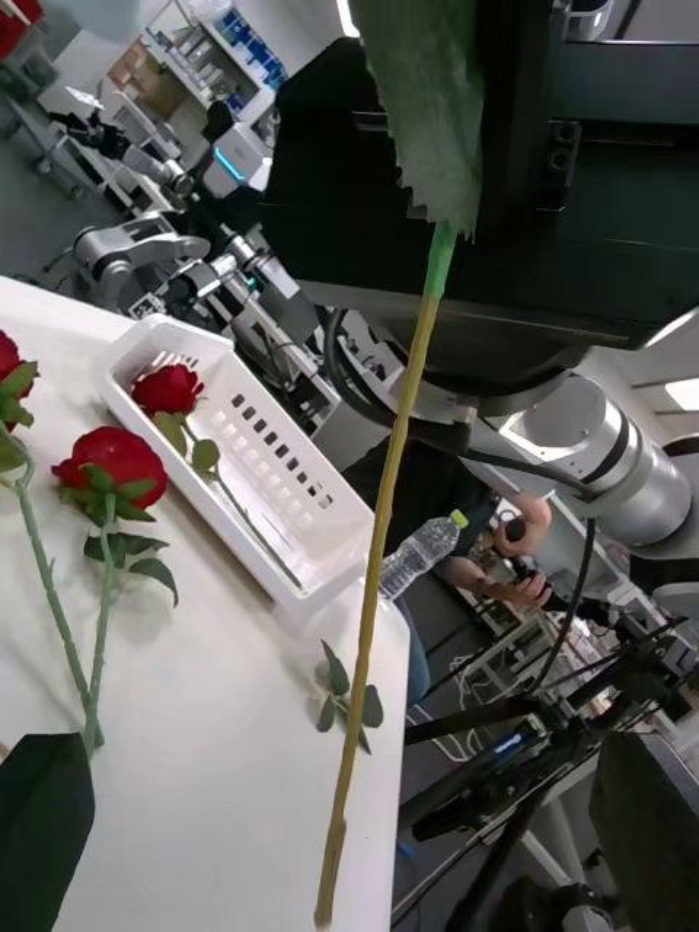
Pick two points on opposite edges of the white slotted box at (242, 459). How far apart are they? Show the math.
True size ≈ 36.5 cm
Opposite edges: (129, 329), (348, 582)
Size in pixels = √((348 - 129)² + (582 - 329)²) = 335 px
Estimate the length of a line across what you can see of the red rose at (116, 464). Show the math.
True size ≈ 7.8 cm
Opposite edges: (72, 451), (165, 478)
Size in pixels = √((165 - 72)² + (478 - 451)²) = 97 px
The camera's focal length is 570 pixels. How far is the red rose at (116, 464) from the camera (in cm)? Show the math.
Depth = focal length × true size / size in pixels = 570 × 7.8 / 97 = 45.8 cm
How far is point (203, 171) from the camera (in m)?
2.089
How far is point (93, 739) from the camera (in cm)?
32.2
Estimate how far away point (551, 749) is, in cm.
106.7
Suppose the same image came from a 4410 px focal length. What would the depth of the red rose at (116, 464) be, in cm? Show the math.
Depth = focal length × true size / size in pixels = 4410 × 7.8 / 97 = 354.6 cm
